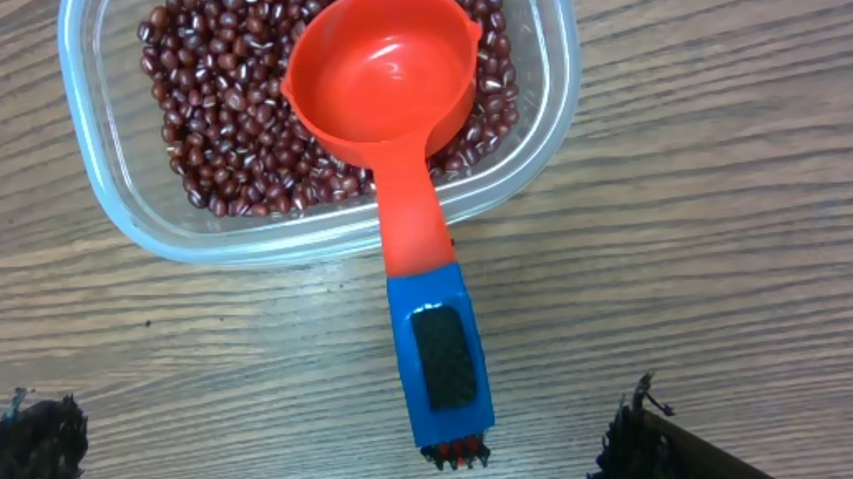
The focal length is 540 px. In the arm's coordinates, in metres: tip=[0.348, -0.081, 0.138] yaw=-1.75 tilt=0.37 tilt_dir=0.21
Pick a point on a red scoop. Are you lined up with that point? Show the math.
Red scoop: pixel (387, 72)
Spot straight below the gripper: (399, 284)
Error right in the picture ~ -0.003 m
Error up in the picture ~ 0.086 m
Picture right, in the arm's axes = (cos(yaw), sin(yaw)) = (cos(-1.75), sin(-1.75)) = (-0.178, -0.984)
Picture up, in the arm's axes = (-sin(yaw), cos(yaw)) = (0.984, -0.178)
Move = error right * picture right + error up * picture up = -0.003 * (-0.178, -0.984) + 0.086 * (0.984, -0.178) = (0.085, -0.012) m
New position = tip + move = (0.348, -0.081) + (0.085, -0.012) = (0.433, -0.093) m
Distance to move = sqrt(0.085**2 + (-0.012)**2) = 0.086 m
Lined up (within 0.02 m)? 0.086 >= 0.02, so no
